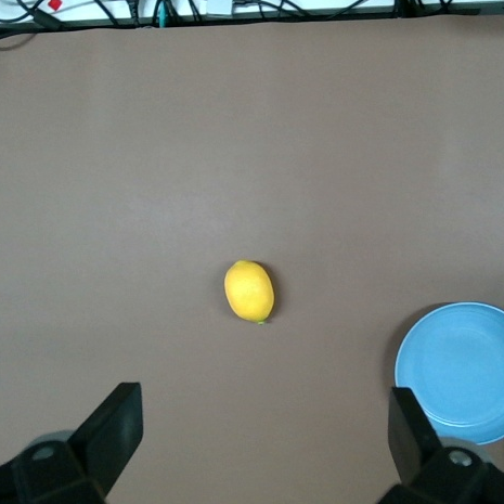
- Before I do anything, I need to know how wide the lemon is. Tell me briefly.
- Maybe 6.4cm.
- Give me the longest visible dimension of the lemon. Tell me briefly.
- around 9.1cm
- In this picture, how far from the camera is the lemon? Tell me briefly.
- Roughly 55.8cm from the viewpoint.
